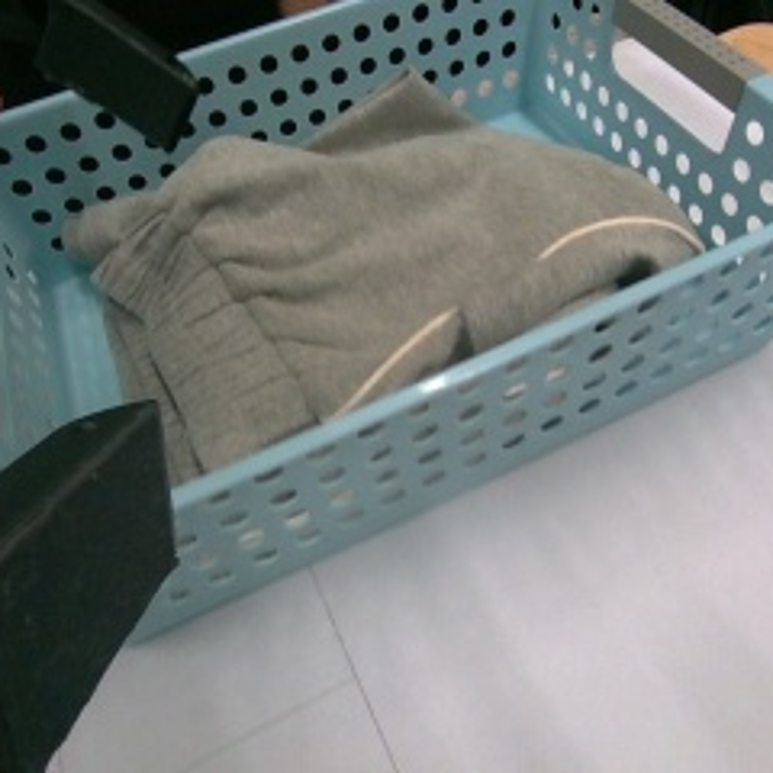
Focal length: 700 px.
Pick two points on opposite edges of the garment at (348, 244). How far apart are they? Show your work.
True size ≈ 21.2 cm
Edge pixels: (116, 349), (563, 149)
Apparent size = sqrt((563 - 116)^2 + (349 - 149)^2) = 490 px
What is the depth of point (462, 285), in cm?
27.7
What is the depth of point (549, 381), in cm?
21.5
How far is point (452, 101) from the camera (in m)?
0.359
